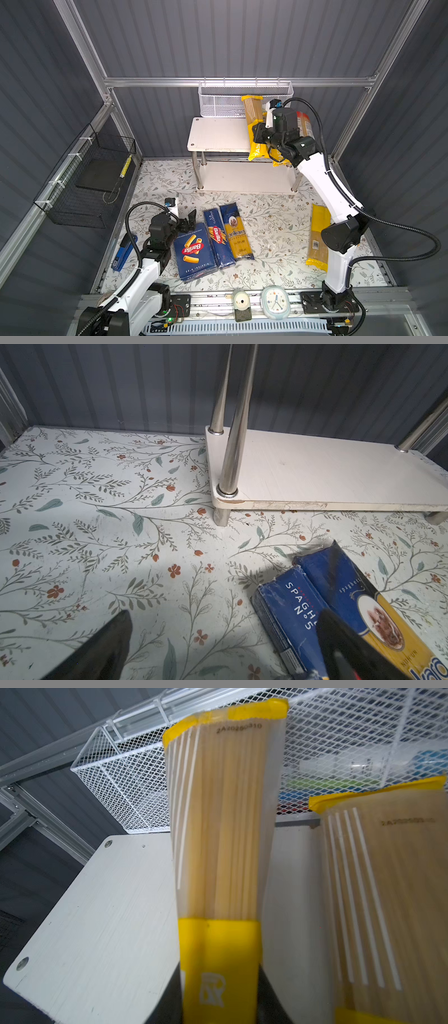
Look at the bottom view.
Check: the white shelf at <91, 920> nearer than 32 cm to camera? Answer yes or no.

yes

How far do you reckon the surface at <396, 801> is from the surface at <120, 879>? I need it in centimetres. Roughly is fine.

~28 cm

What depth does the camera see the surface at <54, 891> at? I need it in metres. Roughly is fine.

~0.57 m

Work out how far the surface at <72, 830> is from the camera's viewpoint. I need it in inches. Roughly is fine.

~23 in

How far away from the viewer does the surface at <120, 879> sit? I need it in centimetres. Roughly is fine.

~23 cm

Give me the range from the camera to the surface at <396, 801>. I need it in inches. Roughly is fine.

~5 in

